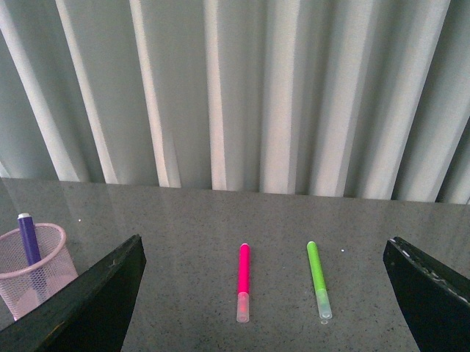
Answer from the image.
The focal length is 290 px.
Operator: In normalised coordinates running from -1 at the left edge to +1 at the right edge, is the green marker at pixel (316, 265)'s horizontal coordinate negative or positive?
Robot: positive
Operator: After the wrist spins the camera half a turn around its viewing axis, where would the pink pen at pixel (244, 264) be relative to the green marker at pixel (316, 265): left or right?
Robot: right
